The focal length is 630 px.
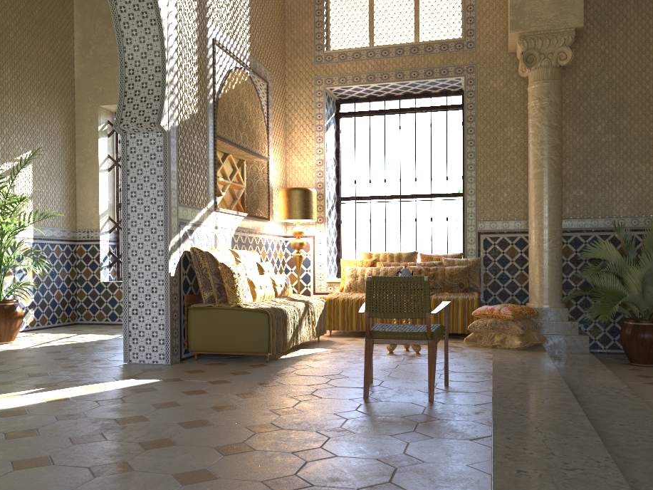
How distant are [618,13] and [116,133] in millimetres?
10959

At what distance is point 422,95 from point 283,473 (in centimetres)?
1094

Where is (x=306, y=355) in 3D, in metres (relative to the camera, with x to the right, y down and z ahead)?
(-0.29, 1.62, 9.21)

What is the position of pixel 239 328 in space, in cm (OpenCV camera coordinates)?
(-118, 113, 851)

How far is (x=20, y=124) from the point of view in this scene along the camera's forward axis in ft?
42.6

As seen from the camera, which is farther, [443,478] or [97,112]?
[97,112]

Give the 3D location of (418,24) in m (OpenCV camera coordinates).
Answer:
(1.86, -4.44, 12.94)

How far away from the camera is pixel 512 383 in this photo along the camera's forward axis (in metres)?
6.86

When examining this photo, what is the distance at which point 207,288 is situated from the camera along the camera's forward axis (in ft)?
29.3

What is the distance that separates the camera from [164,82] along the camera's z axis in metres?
8.44

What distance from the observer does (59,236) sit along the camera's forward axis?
45.9 feet

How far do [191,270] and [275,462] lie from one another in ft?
17.3

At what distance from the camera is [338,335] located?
11.8 m

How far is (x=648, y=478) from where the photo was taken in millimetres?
4289

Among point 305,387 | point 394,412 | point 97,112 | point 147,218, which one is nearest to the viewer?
point 394,412

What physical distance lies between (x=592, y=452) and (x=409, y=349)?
17.9 ft

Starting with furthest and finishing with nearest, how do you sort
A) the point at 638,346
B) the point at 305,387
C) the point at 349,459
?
1. the point at 638,346
2. the point at 305,387
3. the point at 349,459

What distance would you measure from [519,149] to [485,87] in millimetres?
1368

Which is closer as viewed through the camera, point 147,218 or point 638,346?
point 147,218

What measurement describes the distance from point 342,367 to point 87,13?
11002 mm

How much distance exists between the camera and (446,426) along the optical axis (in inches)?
199

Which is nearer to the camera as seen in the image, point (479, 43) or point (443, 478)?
point (443, 478)

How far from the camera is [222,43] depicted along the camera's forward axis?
33.8ft
